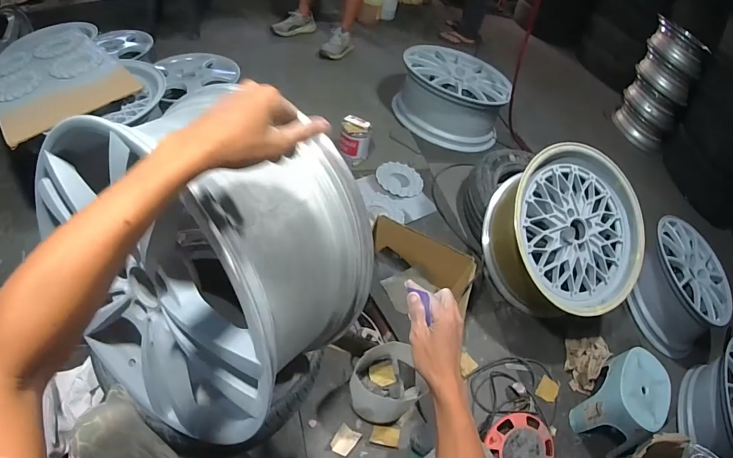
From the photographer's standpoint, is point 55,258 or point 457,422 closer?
point 55,258

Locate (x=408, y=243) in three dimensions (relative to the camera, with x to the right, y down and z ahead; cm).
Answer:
(11.4, 3.9, 112.8)

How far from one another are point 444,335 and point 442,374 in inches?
1.93

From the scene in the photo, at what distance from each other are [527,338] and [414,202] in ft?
1.911

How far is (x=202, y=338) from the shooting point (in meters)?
0.470

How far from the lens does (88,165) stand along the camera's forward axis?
18.18 inches

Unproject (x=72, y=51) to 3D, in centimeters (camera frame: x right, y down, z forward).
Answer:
(-91.5, -58.9, 100.9)

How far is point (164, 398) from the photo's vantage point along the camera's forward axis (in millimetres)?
602

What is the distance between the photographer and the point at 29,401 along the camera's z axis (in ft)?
0.629

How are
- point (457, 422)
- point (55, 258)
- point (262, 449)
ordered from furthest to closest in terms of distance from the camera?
point (262, 449) > point (457, 422) > point (55, 258)

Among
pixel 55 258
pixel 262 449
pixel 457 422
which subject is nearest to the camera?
pixel 55 258

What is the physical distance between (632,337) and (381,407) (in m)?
0.950

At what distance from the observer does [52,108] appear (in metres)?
0.798

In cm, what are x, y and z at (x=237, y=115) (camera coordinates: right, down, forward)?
(-10.5, -9.5, 32.6)

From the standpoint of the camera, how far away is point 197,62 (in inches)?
58.90

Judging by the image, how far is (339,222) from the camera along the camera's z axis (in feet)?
1.975

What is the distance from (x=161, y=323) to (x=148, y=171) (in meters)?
0.371

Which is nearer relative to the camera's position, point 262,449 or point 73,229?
point 73,229

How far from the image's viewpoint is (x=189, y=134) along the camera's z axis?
304mm

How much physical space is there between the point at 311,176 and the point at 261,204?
0.104 m

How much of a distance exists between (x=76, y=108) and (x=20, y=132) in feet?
0.531

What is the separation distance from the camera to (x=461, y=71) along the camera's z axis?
171.9 centimetres

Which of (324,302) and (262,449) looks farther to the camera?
(262,449)
